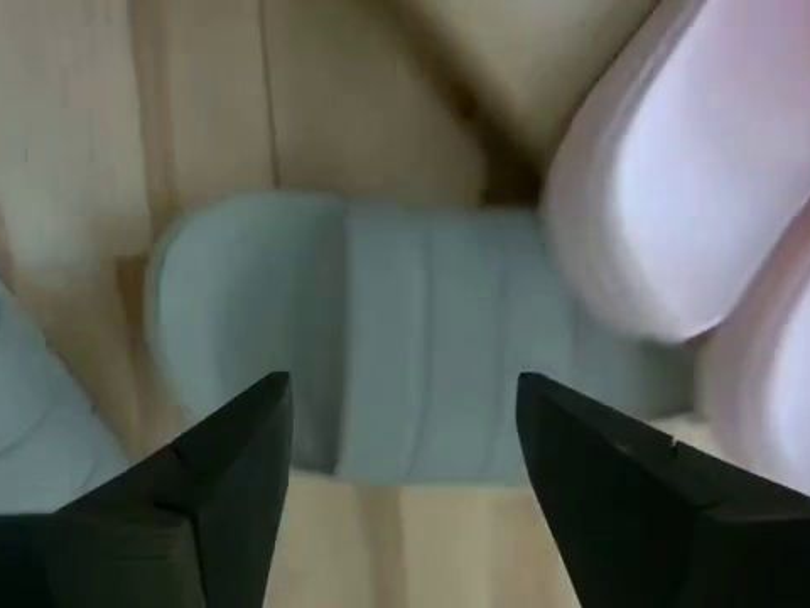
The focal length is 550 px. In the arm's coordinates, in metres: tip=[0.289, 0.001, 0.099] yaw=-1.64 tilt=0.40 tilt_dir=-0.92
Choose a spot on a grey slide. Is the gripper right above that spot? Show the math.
Grey slide: pixel (382, 298)
Spot straight below the gripper: (327, 333)
Gap right in the picture ≈ 0.014 m
Gap up in the picture ≈ 0.013 m
Picture right, in the arm's axes = (cos(yaw), sin(yaw)) = (cos(-1.64), sin(-1.64)) = (-0.069, -0.998)
Picture up, in the arm's axes = (-sin(yaw), cos(yaw)) = (0.998, -0.069)
Move = gap right * picture right + gap up * picture up = 0.014 * (-0.069, -0.998) + 0.013 * (0.998, -0.069) = (0.012, -0.015) m
Target = tip + move = (0.289, 0.001) + (0.012, -0.015) = (0.301, -0.014) m
Length of the move = sqrt(0.012^2 + (-0.015)^2) = 0.019 m
Lined up (within 0.02 m)? 0.019 < 0.02, so yes
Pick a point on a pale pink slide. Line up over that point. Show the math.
Pale pink slide: pixel (728, 200)
Spot straight below the gripper: (327, 333)
Gap right in the picture ≈ 0.127 m
Gap up in the picture ≈ 0.046 m
Picture right, in the arm's axes = (cos(yaw), sin(yaw)) = (cos(-1.64), sin(-1.64)) = (-0.069, -0.998)
Picture up, in the arm's axes = (-sin(yaw), cos(yaw)) = (0.998, -0.069)
Move = gap right * picture right + gap up * picture up = 0.127 * (-0.069, -0.998) + 0.046 * (0.998, -0.069) = (0.037, -0.130) m
Target = tip + move = (0.289, 0.001) + (0.037, -0.130) = (0.326, -0.129) m
Length of the move = sqrt(0.037^2 + (-0.130)^2) = 0.135 m
Already lined up (within 0.02 m)? 0.135 >= 0.02, so no
